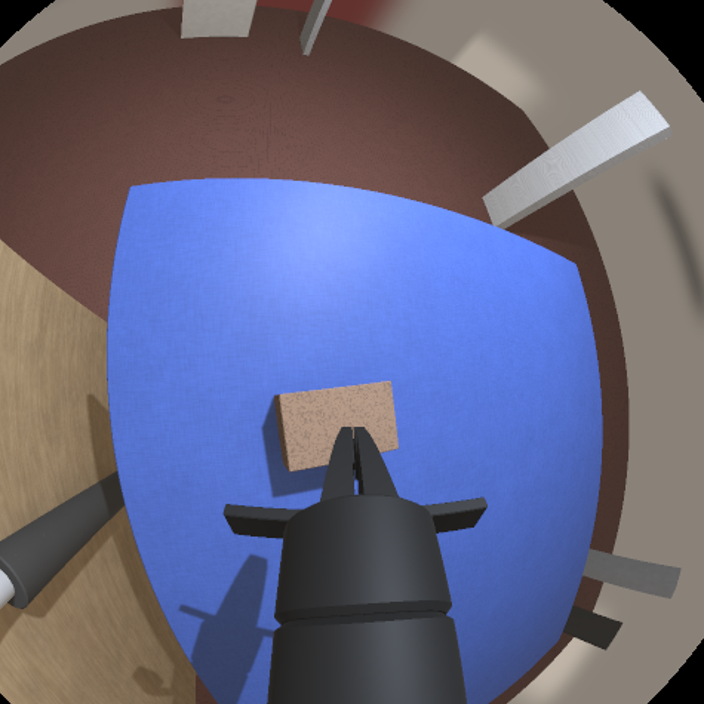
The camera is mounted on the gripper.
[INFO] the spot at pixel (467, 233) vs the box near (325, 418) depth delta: 18.7 cm
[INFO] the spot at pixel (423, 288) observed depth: 37.1 cm
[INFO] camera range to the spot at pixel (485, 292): 42.5 cm
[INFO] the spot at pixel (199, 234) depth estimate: 26.7 cm
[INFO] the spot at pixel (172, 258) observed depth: 25.1 cm
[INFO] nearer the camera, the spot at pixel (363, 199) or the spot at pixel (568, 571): the spot at pixel (363, 199)
